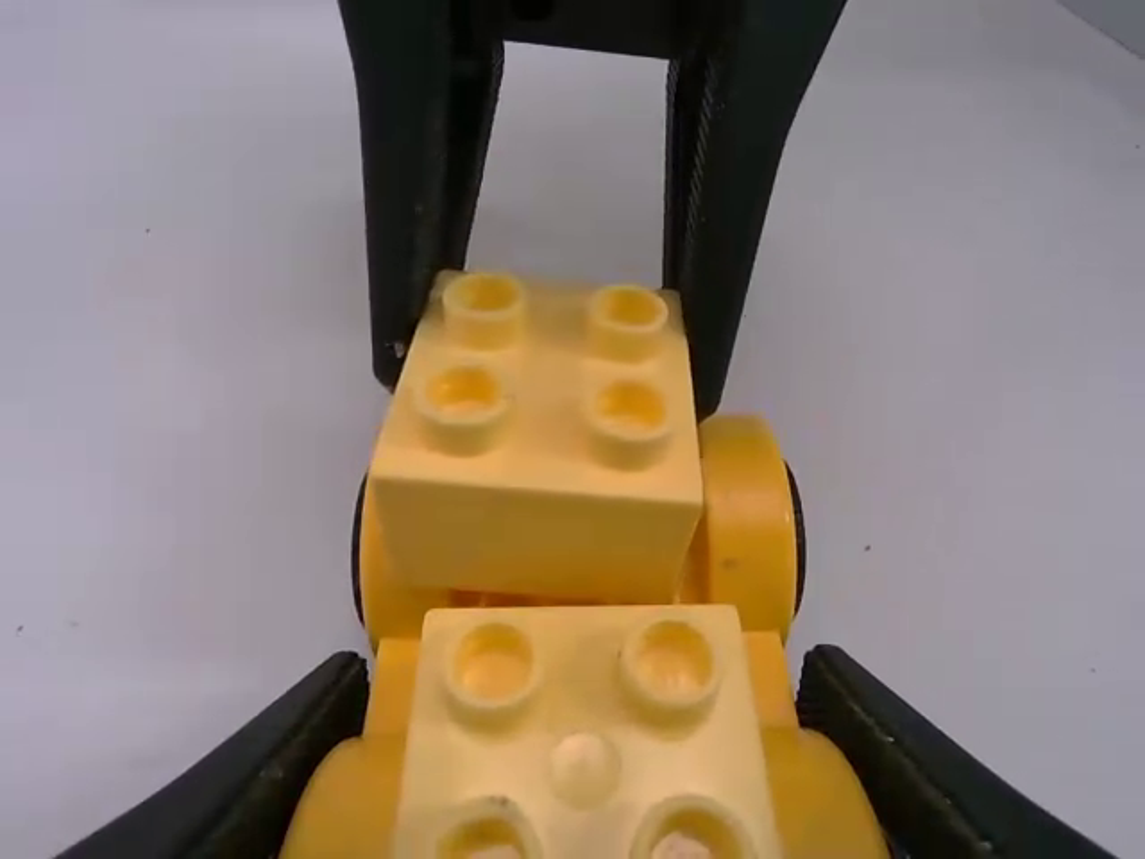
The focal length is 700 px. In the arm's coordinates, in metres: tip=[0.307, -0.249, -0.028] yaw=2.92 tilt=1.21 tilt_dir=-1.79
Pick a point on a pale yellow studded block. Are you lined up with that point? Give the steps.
Pale yellow studded block: pixel (582, 777)
Where the gripper would land if lowered straight down: (591, 689)
Gap right in the picture: about -0.001 m
Gap up in the picture: about -0.022 m
Picture right, in the arm's axes = (cos(yaw), sin(yaw)) = (cos(2.92), sin(2.92)) = (-0.976, 0.220)
Picture up, in the arm's axes = (-sin(yaw), cos(yaw)) = (-0.220, -0.976)
Move = gap right * picture right + gap up * picture up = -0.001 * (-0.976, 0.220) + (-0.022) * (-0.220, -0.976) = (0.006, 0.021) m
Goal = tip + move = (0.307, -0.249) + (0.006, 0.021) = (0.313, -0.228) m
Distance to move = sqrt(0.006^2 + 0.021^2) = 0.022 m
Lined up (within 0.02 m)? 0.022 >= 0.02, so no
